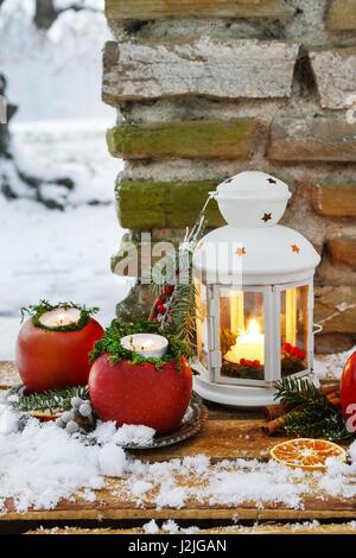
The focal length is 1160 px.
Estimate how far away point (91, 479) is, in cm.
87.6
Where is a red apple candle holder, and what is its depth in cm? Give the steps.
Pixel: (140, 379)
Endpoints: (100, 341), (182, 418)
Size in the image = sqrt((182 - 100)**2 + (418 - 341)**2) = 112 px
True size ~ 9.0 cm
Depth = focal length * true size / size in the image = 1160 * 9.0 / 112 = 93.2 cm
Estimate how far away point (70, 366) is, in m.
1.000
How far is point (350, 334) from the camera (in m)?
1.153
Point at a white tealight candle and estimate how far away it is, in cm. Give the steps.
Pixel: (146, 344)
Endpoints: (121, 341), (167, 347)
Size in the image = sqrt((167 - 121)**2 + (347 - 341)**2) = 46 px
True size ~ 3.8 cm
Depth = focal length * true size / size in the image = 1160 * 3.8 / 46 = 95.8 cm
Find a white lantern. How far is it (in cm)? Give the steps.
Pixel: (253, 296)
Endpoints: (248, 405), (258, 172)
Size in the image = sqrt((258 - 248)**2 + (405 - 172)**2) = 233 px
True size ~ 20.0 cm
Depth = focal length * true size / size in the image = 1160 * 20.0 / 233 = 99.6 cm
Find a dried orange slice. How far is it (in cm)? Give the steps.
Pixel: (306, 454)
Endpoints: (271, 454), (345, 454)
Size in the image = 345 - 271 = 74 px
True size ~ 5.8 cm
Depth = focal length * true size / size in the image = 1160 * 5.8 / 74 = 90.9 cm
